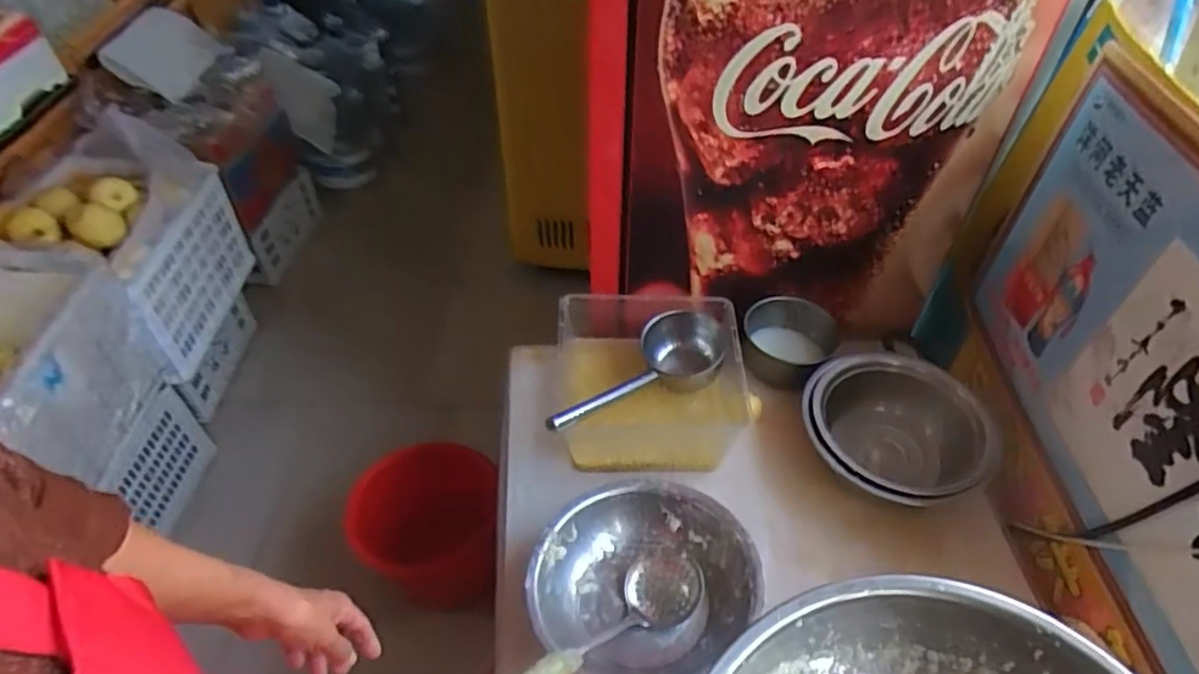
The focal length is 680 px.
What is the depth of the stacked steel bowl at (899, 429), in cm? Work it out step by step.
Opposite edges: (805, 428), (994, 428)
Real size ≈ 31.9 cm
Size in pixels = 994 - 805 = 189 px
Distance = focal length * real size / size in pixels = 680 * 31.9 / 189 = 114.8 cm
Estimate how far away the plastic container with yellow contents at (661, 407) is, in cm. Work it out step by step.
Opposite edges: (561, 403), (759, 403)
Real size ≈ 34.2 cm
Size in pixels = 759 - 561 = 198 px
Distance = focal length * real size / size in pixels = 680 * 34.2 / 198 = 117.5 cm
